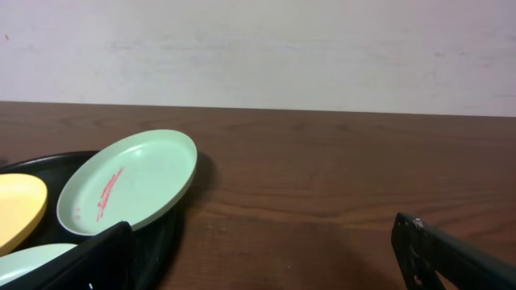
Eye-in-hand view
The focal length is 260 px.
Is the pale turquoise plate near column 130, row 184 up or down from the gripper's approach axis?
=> Down.
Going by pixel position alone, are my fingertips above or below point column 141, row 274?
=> Above.
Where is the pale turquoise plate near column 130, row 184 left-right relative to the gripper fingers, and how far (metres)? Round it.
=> Left by 0.17 metres.
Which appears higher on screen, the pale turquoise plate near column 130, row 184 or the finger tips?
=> The pale turquoise plate near column 130, row 184.
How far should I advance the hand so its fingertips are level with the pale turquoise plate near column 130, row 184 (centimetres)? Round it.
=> About 23 centimetres.
